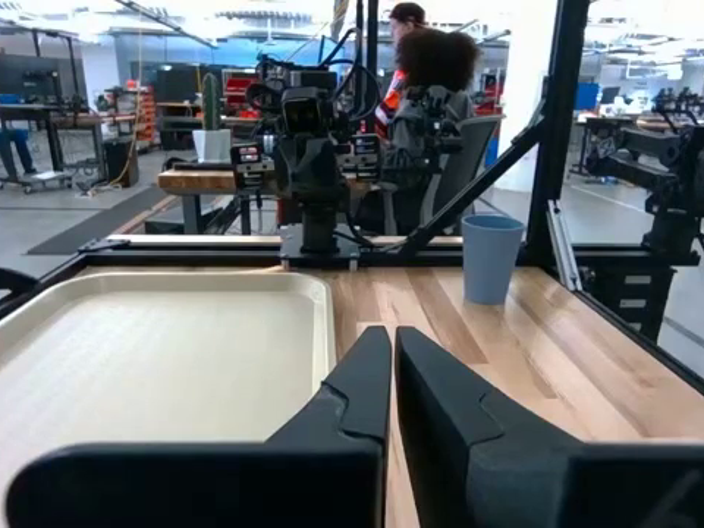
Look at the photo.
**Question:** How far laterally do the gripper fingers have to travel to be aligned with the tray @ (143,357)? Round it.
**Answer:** Roughly 9in to the left for the tray @ (143,357).

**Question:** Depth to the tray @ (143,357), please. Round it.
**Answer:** The camera is 19in from the tray @ (143,357).

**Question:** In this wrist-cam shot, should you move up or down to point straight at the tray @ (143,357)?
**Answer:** Needs to go down.

